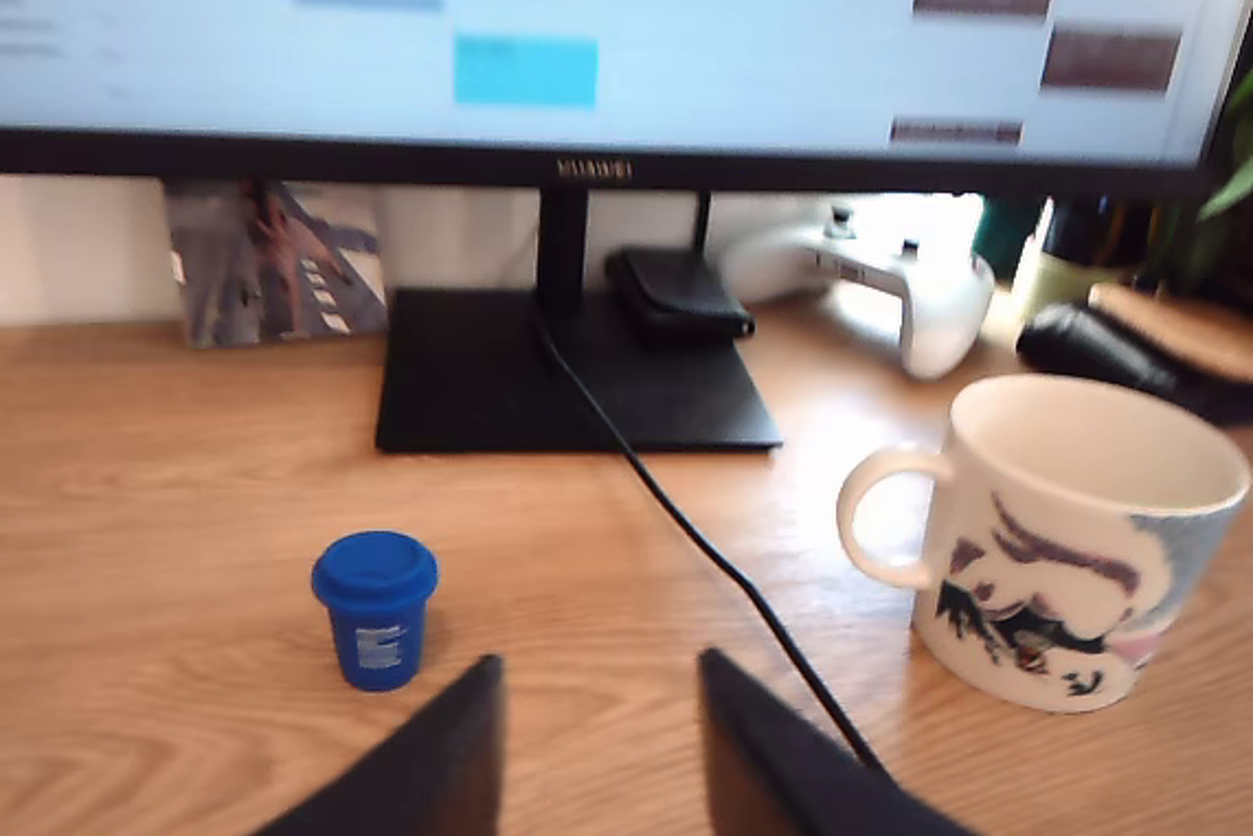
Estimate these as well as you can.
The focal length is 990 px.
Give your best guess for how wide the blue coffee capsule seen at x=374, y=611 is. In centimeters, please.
Approximately 2.8 cm
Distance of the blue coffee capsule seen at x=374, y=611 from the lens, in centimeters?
Approximately 27.2 cm
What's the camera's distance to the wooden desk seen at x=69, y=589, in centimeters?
Approximately 33.2 cm
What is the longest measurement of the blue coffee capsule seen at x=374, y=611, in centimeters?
Approximately 4.7 cm
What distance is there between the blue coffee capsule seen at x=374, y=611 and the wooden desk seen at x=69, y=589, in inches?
Approximately 5.0 in
